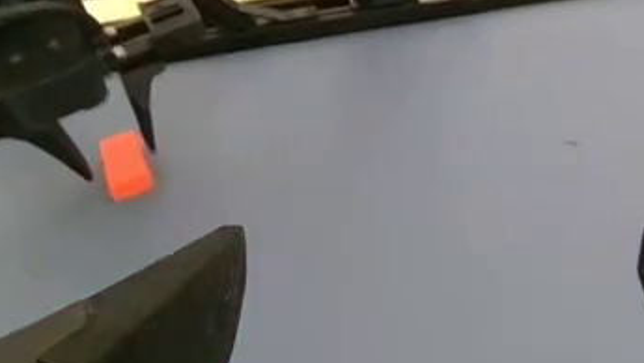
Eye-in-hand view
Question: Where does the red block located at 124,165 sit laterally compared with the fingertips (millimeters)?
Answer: 194 mm left to line up with the red block located at 124,165.

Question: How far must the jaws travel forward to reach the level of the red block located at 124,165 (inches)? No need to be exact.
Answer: About 12 in.

